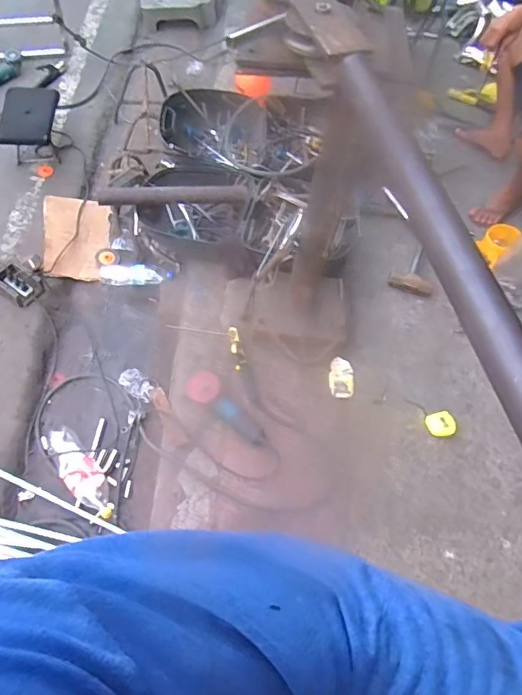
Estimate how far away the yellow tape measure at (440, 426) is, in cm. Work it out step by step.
Opposite edges: (424, 424), (457, 424)
Physical size ≈ 9.7 cm
Size in pixels = 457 − 424 = 33 px
Focal length ≈ 480 px
Distance = focal length × physical size ÷ size in pixels = 480 × 9.7 ÷ 33 = 141.1 cm
